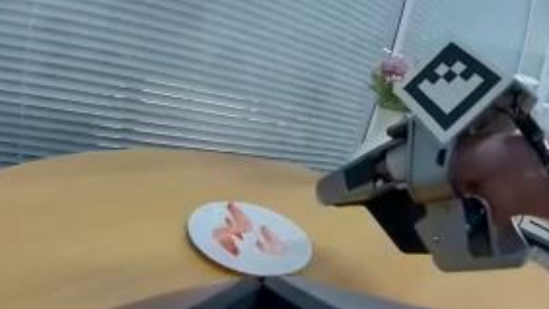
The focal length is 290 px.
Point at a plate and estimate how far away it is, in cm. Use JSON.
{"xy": [283, 255], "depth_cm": 32.4}
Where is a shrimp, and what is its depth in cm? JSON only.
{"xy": [238, 226], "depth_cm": 35.8}
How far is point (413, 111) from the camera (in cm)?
18.8
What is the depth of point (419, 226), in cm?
19.0
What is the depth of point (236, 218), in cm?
37.4
